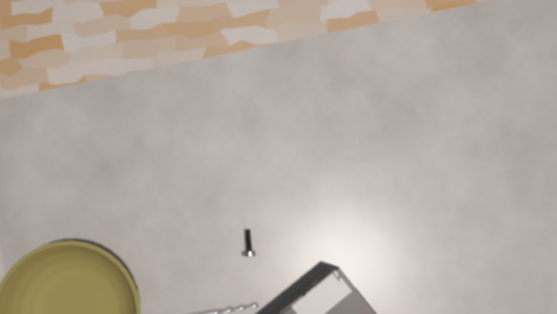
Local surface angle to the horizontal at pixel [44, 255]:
59°
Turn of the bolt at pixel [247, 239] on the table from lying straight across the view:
86°
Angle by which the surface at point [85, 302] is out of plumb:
90°
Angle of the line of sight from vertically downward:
11°
